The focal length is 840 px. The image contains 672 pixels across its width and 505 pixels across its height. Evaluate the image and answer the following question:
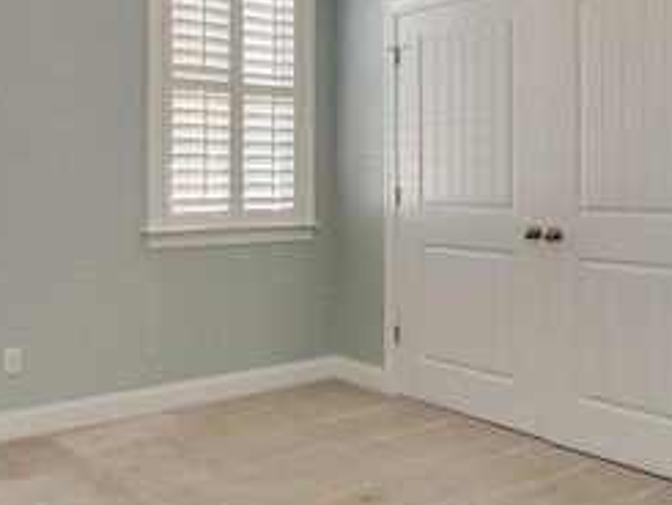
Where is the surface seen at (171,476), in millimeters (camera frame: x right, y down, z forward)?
(-659, 866, 3420)

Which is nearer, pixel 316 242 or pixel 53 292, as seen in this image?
pixel 53 292

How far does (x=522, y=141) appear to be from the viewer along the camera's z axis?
3.85 metres

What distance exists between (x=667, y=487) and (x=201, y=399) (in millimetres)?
2227

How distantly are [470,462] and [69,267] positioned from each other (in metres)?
2.00

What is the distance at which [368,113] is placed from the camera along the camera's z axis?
15.3 feet

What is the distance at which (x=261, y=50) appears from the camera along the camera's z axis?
4542mm

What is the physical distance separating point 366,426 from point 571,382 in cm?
97

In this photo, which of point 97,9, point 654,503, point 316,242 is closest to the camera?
point 654,503

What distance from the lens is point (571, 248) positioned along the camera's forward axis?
3.70 metres

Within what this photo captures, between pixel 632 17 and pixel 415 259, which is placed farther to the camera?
pixel 415 259

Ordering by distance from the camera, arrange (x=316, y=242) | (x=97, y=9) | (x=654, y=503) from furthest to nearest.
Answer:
(x=316, y=242)
(x=97, y=9)
(x=654, y=503)

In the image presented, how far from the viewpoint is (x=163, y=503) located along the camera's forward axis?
3.15m

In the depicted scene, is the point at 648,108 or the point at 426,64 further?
the point at 426,64

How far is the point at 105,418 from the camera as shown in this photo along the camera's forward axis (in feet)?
13.5

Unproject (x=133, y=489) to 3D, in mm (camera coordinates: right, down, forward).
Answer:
(-776, 880, 3269)

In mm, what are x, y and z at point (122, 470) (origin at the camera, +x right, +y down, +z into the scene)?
(-870, 860, 3469)

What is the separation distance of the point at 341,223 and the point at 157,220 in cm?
118

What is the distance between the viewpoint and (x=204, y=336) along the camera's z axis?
14.6ft

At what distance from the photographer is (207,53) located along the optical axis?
432cm

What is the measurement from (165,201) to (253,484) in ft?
5.08

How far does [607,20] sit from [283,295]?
2289 millimetres

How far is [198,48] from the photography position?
14.1 ft
